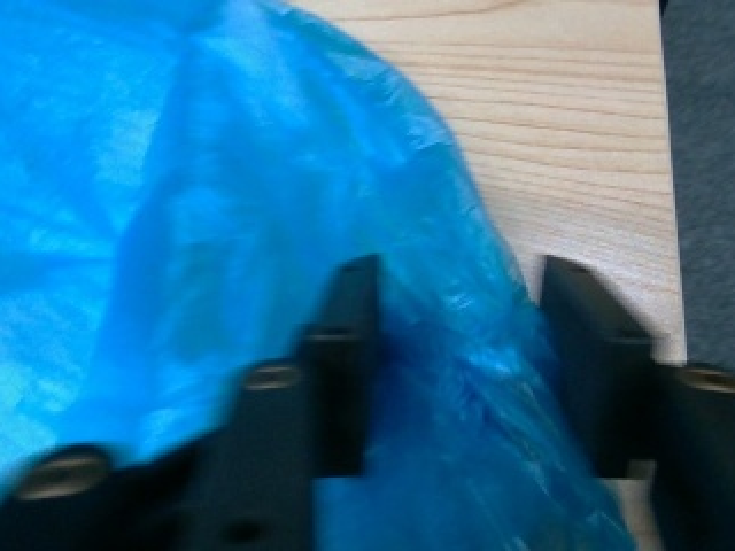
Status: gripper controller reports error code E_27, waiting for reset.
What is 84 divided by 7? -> 12
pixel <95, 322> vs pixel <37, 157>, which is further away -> pixel <37, 157>
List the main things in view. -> blue plastic, wooden surface, black gripper fingers, grey floor
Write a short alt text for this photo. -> A robot gripper's dark fingers reach over crinkled, shiny blue plastic on a pale wooden surface.
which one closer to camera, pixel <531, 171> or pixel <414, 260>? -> pixel <414, 260>
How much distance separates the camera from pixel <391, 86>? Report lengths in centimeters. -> 12.4
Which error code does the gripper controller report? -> The gripper controller reports error code E_27.
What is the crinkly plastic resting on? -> a light wooden surface
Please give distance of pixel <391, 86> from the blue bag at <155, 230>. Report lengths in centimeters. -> 6.5
